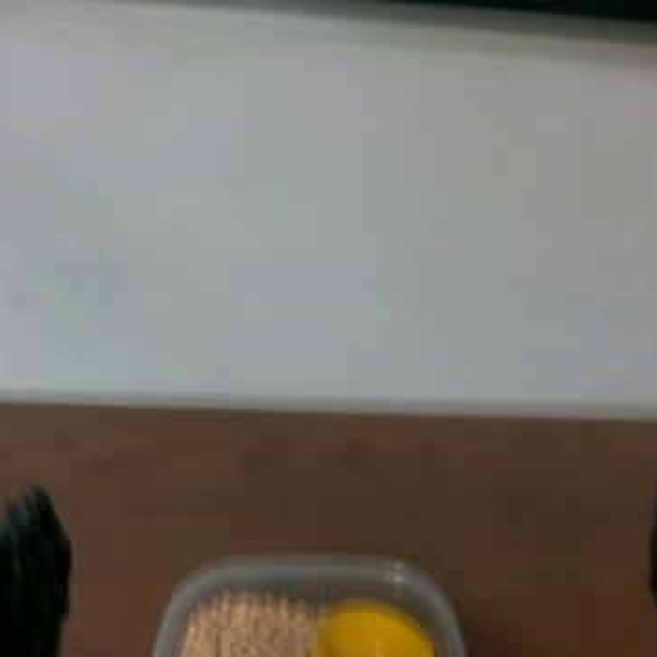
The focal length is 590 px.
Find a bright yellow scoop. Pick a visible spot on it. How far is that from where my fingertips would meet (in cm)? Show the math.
Where the fingertips would meet: at (339, 542), depth ≈ 9.5 cm
Bright yellow scoop: at (369, 628), depth ≈ 33.3 cm
Forward = object depth − fingertip depth = 33.3 − 9.5 = 23.8 cm
Right of the fingertips ≈ 1.6 cm
Down from the fingertips ≈ 13.6 cm
Total distance = √(forward² + right² + down²) = √(23.8² + 1.6² + 13.6²) = 27.5 cm
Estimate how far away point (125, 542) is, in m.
0.448
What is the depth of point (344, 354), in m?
0.618
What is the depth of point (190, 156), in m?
0.520
